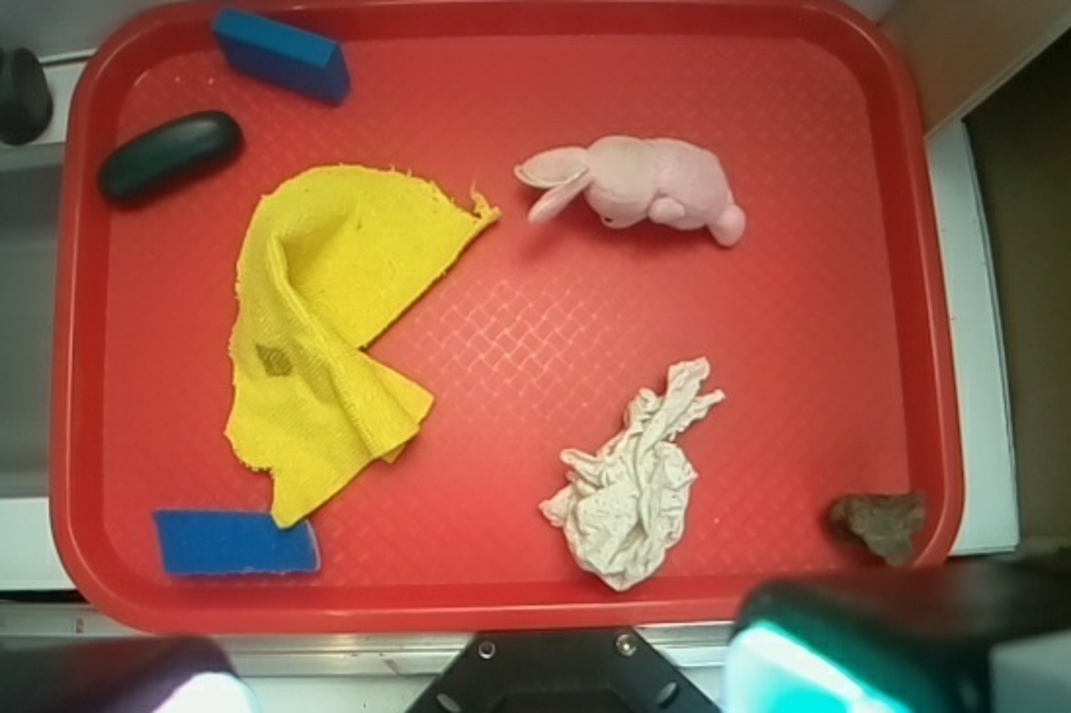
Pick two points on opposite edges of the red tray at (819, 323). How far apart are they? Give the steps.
Actual span ≈ 40.8 cm
Edges: (56, 318), (942, 296)
Span in the image = √((942 − 56)² + (318 − 296)²) = 886 px
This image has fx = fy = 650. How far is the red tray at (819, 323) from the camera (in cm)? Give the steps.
Depth = focal length × actual span ÷ span in the image = 650 × 40.8 ÷ 886 = 29.9 cm
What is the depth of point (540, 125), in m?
0.303
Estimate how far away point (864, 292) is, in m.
0.296
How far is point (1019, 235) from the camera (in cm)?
28.5
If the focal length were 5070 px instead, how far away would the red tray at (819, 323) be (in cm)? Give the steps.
Depth = focal length × actual span ÷ span in the image = 5070 × 40.8 ÷ 886 = 233.5 cm
